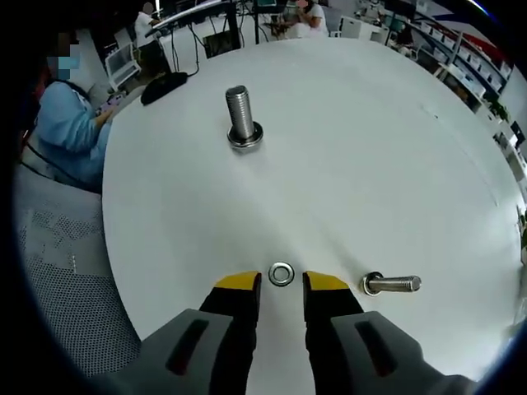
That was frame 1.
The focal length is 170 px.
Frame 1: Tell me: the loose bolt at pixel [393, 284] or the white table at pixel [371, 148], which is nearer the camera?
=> The loose bolt
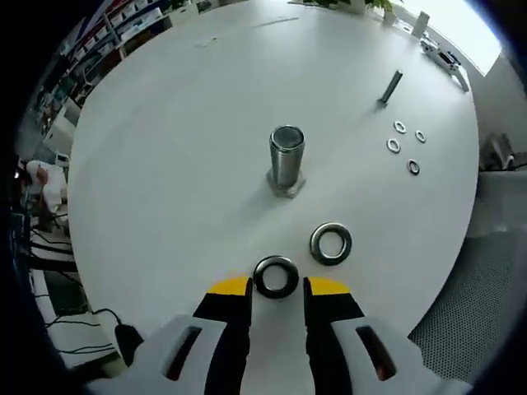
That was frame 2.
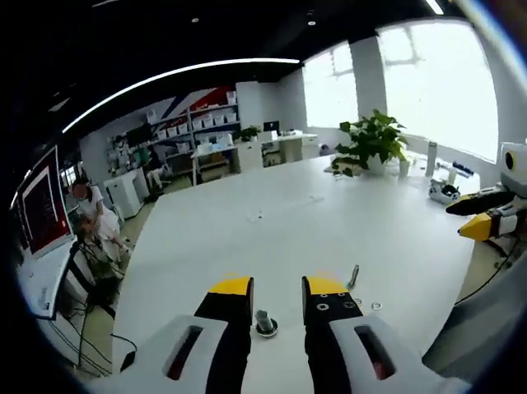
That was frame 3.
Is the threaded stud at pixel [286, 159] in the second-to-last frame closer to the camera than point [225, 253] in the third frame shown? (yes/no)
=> Yes
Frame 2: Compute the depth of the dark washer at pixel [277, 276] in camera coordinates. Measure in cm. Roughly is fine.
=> 13 cm
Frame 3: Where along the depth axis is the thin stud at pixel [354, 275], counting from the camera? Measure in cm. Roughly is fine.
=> 28 cm
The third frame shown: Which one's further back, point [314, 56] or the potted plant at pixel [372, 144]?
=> Point [314, 56]
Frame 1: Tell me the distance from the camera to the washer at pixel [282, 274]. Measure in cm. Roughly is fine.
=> 12 cm
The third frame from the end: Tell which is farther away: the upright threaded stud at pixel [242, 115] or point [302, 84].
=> Point [302, 84]
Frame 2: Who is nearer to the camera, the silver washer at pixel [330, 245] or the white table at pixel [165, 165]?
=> The silver washer
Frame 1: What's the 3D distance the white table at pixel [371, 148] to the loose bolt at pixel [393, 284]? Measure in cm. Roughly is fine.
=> 15 cm
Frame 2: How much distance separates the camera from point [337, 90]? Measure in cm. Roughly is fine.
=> 19 cm
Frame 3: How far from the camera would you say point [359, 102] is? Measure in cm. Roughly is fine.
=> 243 cm
